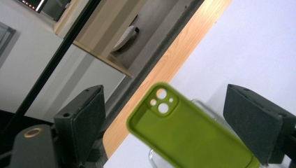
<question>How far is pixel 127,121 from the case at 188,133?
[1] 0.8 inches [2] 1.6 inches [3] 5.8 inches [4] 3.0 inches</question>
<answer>4</answer>
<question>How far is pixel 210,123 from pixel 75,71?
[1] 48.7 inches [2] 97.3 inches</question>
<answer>1</answer>
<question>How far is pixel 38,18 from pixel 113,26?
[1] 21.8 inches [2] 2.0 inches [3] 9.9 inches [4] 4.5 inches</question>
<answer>1</answer>
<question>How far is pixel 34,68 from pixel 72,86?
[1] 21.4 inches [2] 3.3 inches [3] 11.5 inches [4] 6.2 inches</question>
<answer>3</answer>
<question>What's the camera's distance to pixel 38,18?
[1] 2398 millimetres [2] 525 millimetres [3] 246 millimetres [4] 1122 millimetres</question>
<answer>4</answer>
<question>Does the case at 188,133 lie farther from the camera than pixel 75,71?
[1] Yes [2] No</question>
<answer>2</answer>
